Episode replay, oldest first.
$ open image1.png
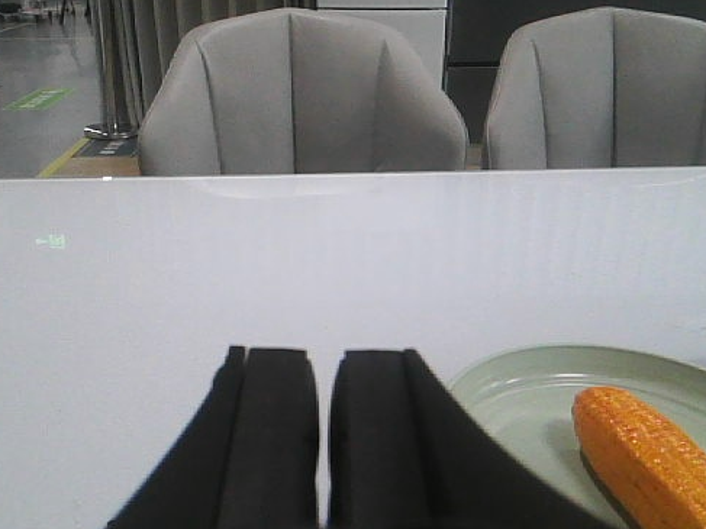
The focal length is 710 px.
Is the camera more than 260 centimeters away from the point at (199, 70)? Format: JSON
{"answer": false}
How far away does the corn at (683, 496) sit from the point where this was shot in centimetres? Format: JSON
{"answer_cm": 31.0}
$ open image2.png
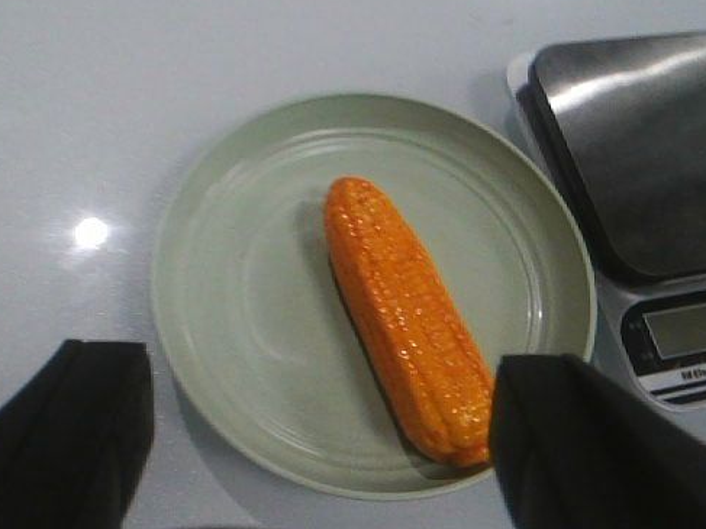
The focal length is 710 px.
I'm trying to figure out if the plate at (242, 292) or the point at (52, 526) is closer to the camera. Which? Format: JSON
{"answer": "point at (52, 526)"}
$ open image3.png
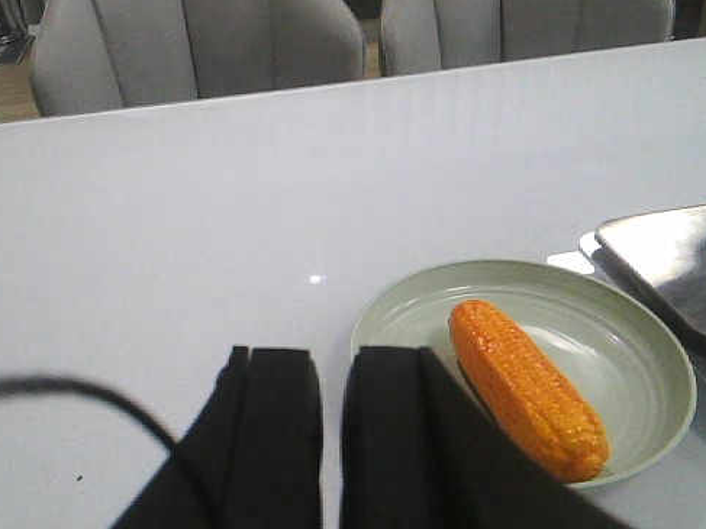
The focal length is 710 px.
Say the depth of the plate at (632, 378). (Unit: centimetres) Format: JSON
{"answer_cm": 44.2}
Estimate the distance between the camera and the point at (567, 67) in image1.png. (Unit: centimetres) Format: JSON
{"answer_cm": 115.3}
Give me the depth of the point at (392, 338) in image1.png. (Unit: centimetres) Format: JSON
{"answer_cm": 51.9}
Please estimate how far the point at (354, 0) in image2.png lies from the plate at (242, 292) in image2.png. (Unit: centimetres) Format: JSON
{"answer_cm": 20.7}
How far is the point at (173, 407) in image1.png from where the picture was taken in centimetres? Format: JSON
{"answer_cm": 43.8}
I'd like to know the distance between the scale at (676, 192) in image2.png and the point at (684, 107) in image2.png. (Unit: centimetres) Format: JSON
{"answer_cm": 5.5}
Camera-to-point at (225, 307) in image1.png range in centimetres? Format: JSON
{"answer_cm": 55.9}
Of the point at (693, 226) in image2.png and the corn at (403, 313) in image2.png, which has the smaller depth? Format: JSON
{"answer": "corn at (403, 313) in image2.png"}
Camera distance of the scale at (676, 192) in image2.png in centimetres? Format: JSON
{"answer_cm": 34.7}
